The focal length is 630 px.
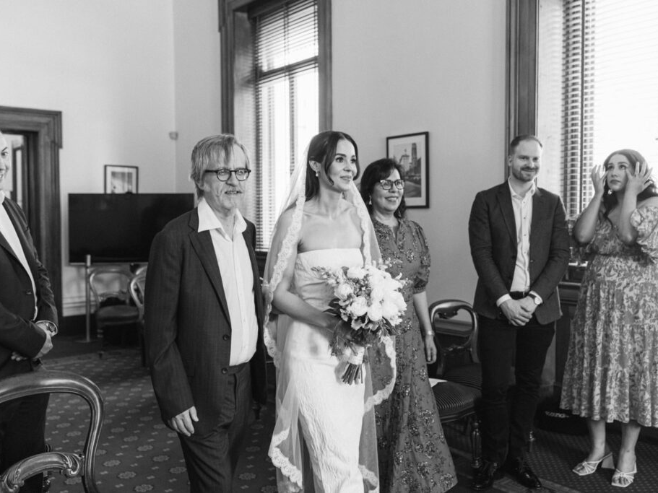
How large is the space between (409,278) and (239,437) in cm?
136

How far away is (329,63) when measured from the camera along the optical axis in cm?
606

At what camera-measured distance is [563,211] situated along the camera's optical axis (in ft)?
11.6

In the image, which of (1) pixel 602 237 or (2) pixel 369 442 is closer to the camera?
(2) pixel 369 442

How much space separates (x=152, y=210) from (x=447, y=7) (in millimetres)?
4470

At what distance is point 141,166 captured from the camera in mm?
8483

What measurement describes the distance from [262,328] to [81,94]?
6.72 m

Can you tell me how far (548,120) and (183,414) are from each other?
3496 millimetres

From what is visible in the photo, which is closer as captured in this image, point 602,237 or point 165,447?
point 602,237

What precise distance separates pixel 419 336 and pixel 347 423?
3.09 feet

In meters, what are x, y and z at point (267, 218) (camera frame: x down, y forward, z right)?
(-0.34, 7.60, -0.74)

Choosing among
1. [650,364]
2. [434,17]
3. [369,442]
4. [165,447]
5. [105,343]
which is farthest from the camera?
[105,343]

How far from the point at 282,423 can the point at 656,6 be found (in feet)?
11.9

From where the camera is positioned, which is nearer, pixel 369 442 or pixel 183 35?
pixel 369 442

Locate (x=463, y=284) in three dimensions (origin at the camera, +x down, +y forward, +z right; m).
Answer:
(0.29, 4.84, 1.04)

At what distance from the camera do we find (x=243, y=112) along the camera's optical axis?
7680mm

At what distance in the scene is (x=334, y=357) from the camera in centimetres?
234

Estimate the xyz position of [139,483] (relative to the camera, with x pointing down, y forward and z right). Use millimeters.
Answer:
(1337, 3539, -1064)

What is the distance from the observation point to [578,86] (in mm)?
4428

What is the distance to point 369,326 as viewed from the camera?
7.13ft

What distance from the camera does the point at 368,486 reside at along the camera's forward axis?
2.65m

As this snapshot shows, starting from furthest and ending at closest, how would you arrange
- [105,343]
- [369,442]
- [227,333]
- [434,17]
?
[105,343] → [434,17] → [369,442] → [227,333]

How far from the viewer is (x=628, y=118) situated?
13.7 ft
